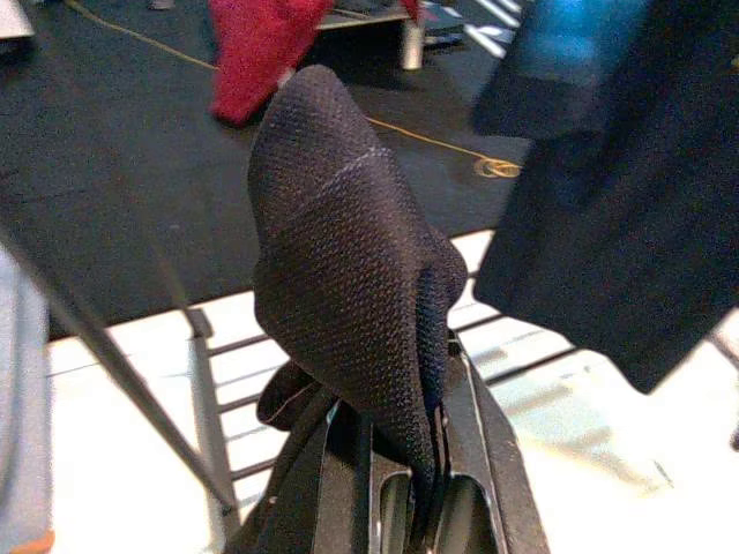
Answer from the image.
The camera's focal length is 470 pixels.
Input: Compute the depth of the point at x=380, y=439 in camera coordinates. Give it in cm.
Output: 6.9 cm or so.
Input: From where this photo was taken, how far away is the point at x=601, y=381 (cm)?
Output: About 89.1 cm.
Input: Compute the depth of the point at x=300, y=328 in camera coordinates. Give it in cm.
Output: Roughly 7.1 cm.
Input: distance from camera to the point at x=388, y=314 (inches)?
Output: The camera is 2.5 in from the point at x=388, y=314.
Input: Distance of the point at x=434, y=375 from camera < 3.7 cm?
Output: No
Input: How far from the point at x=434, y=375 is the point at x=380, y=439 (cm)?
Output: About 1.3 cm apart.
